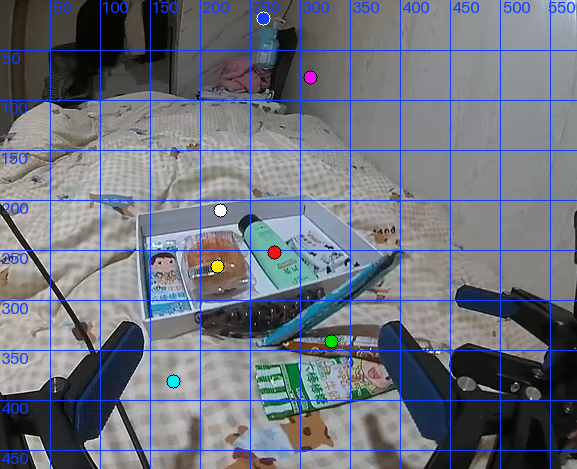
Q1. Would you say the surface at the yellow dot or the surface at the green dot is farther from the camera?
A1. the surface at the yellow dot

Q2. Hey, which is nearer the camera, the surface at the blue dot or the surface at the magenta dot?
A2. the surface at the magenta dot

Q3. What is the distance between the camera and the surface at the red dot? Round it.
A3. 33 centimeters

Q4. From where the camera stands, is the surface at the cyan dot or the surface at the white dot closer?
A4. the surface at the cyan dot

